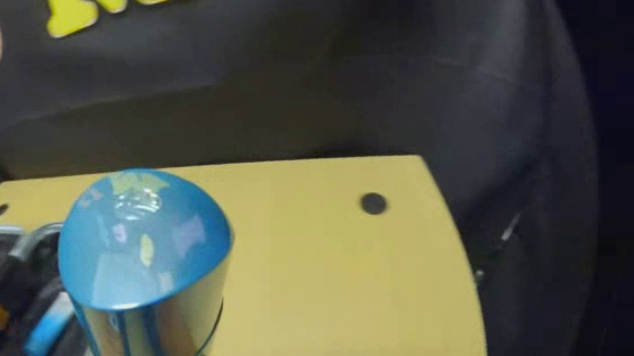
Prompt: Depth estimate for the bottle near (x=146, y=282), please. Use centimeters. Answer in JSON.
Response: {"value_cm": 5.5}

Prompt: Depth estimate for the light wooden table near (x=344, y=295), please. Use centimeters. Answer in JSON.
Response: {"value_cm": 49.2}

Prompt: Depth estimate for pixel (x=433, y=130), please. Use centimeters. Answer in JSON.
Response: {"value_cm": 79.5}

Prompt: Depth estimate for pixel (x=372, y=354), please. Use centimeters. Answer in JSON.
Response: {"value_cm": 41.3}

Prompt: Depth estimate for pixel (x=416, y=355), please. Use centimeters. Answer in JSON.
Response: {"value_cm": 40.8}

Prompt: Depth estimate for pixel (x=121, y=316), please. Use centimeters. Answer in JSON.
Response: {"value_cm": 5.3}

